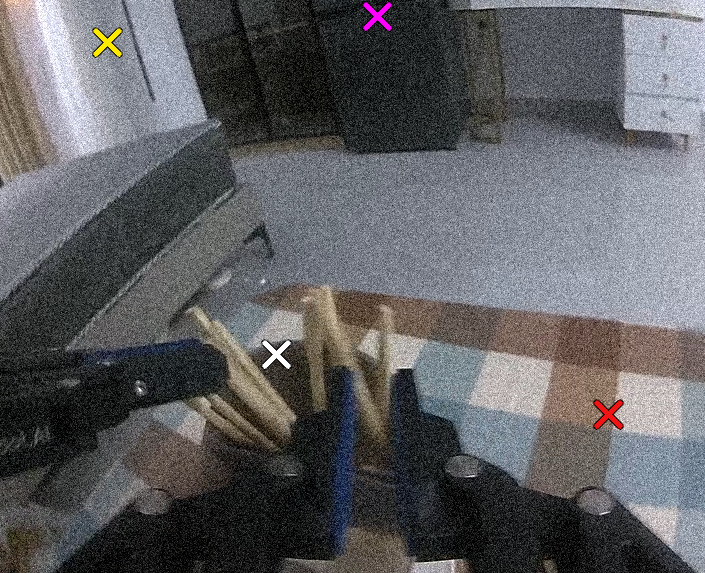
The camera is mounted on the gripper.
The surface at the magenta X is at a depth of 54 in.
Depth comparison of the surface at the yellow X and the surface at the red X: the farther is the surface at the yellow X.
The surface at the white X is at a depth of 7 in.
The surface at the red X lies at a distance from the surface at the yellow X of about 114 in.
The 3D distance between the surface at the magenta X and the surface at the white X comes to 62 in.
